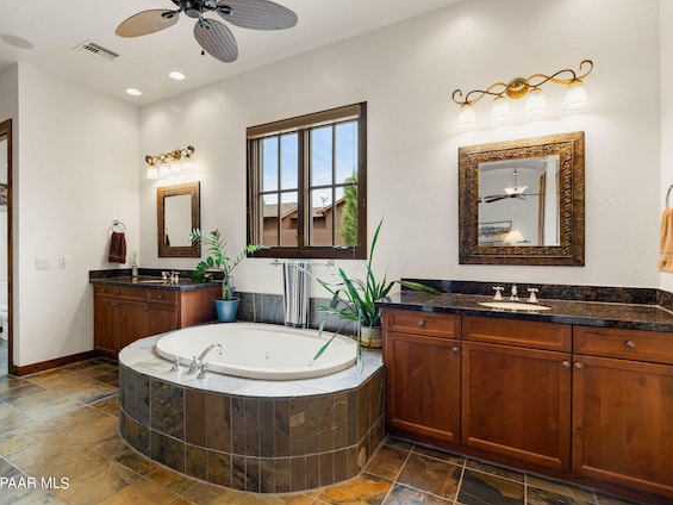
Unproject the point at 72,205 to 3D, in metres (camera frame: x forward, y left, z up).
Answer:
(3.75, 2.75, 0.49)

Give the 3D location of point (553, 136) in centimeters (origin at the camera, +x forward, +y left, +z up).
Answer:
(227, -135, 72)

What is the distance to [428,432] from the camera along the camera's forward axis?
7.03 ft

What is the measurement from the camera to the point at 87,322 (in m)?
3.90

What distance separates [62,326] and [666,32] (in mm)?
5238

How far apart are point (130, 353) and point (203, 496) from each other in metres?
1.13

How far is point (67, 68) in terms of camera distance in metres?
3.46

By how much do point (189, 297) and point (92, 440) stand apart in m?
1.34

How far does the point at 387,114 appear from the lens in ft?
9.21

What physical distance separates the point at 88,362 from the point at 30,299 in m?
0.86

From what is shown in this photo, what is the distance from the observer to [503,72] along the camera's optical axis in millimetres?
2433

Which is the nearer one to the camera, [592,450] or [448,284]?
[592,450]

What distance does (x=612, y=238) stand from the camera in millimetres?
2150

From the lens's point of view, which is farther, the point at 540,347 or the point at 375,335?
the point at 375,335

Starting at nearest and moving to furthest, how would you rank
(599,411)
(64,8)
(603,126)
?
(599,411), (603,126), (64,8)

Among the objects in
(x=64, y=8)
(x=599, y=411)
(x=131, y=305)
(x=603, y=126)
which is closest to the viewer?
(x=599, y=411)

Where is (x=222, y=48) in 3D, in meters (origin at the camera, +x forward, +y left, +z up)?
(2.30, 0.73, 1.30)

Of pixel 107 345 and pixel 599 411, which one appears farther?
pixel 107 345

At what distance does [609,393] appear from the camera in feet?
5.71

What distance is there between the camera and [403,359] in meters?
2.22

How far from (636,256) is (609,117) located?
824 mm

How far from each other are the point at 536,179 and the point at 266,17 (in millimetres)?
1883

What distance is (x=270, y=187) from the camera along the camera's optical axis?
3470mm
